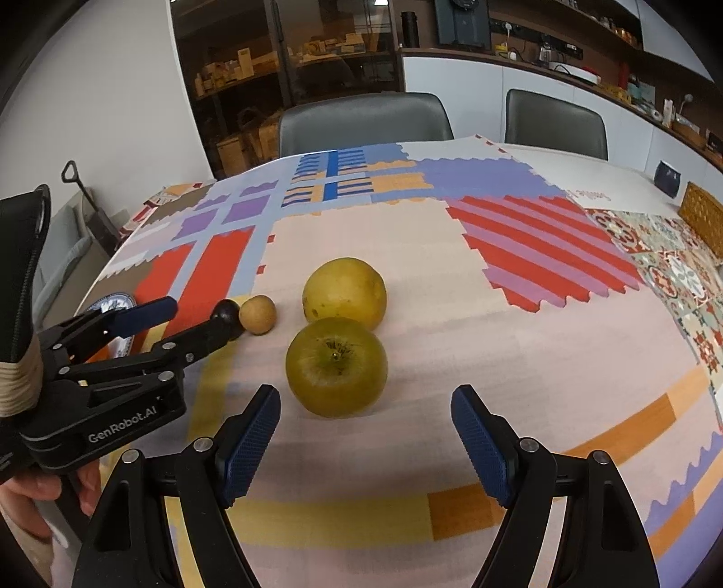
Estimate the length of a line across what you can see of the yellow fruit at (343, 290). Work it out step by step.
Actual size ≈ 4.8 cm
Edge pixels: (304, 285), (387, 297)
Size in pixels = √((387 - 304)² + (297 - 285)²) = 84 px
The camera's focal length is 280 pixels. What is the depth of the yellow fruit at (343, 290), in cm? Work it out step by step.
Distance from the camera = focal length · actual size / size in pixels = 280 · 4.8 / 84 = 16.0 cm
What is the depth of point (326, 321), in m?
0.13
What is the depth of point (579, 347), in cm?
14.8
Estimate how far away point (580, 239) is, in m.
0.22
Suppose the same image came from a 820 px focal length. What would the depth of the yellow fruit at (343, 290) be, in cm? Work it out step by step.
Distance from the camera = focal length · actual size / size in pixels = 820 · 4.8 / 84 = 46.9 cm
